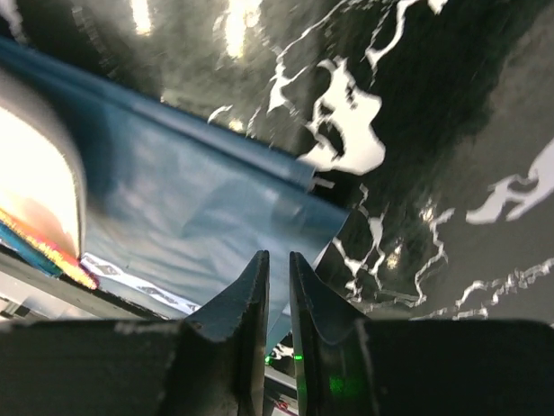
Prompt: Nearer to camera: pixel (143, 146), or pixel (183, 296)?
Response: pixel (143, 146)

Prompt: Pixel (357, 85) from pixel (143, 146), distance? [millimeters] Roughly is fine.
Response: 97

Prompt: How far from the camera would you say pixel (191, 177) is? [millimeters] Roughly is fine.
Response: 154

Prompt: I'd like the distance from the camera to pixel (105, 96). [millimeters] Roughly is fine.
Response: 137

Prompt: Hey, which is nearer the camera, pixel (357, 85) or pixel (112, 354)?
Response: pixel (112, 354)

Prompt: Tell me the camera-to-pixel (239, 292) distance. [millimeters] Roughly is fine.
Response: 99

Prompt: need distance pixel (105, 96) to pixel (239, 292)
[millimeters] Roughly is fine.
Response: 95

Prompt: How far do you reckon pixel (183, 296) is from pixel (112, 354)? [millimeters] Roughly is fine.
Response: 283

